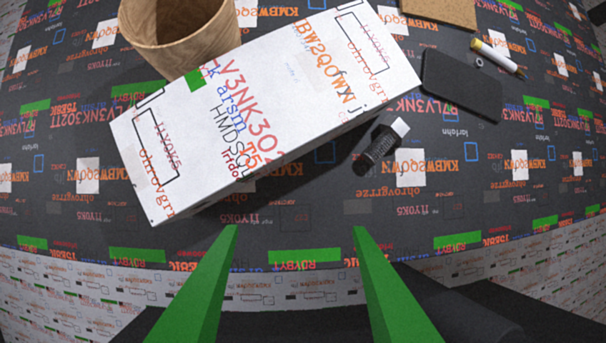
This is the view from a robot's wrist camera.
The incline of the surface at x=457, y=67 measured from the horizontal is 0 deg.
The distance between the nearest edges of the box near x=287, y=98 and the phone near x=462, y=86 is 7 cm.
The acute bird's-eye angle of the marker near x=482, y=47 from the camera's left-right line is 17 deg.
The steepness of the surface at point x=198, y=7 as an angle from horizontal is 88 deg.
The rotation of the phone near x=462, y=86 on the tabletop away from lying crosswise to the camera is 14 deg.
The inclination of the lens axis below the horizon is 84 deg.
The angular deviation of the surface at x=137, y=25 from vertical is 0 deg.
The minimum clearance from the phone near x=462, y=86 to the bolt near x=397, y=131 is 7 cm.
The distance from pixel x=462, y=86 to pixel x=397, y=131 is 14 cm.
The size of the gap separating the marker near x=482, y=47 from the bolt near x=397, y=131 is 19 cm.
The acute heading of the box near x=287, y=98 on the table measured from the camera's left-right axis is 29 deg.
